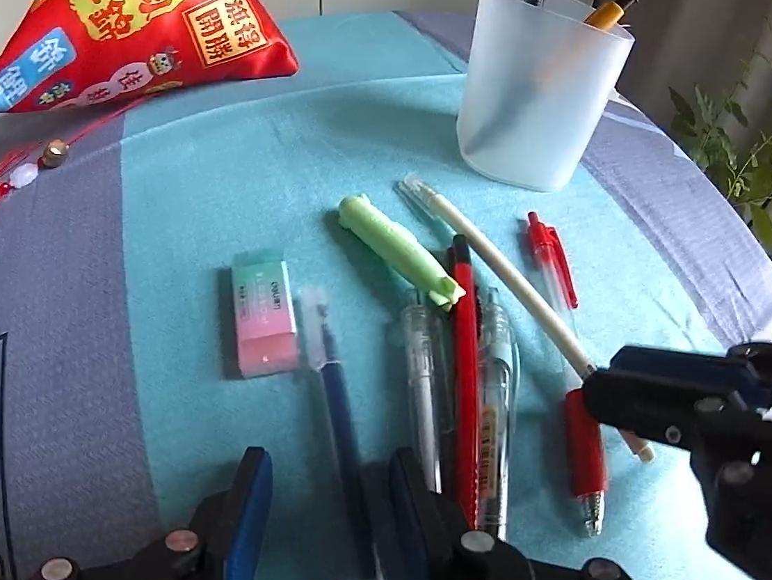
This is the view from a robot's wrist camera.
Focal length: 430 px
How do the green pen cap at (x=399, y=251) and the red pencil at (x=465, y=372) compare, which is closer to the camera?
That's the red pencil.
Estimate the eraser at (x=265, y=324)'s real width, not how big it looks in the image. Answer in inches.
Around 0.8 in, I'd say.
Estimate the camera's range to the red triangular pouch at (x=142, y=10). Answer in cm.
Somewhere near 16.0 cm.
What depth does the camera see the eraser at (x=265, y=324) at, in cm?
Approximately 13.8 cm.
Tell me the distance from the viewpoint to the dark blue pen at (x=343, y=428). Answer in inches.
That's 5.2 in.
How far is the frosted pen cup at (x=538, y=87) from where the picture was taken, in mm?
142 mm, roughly.
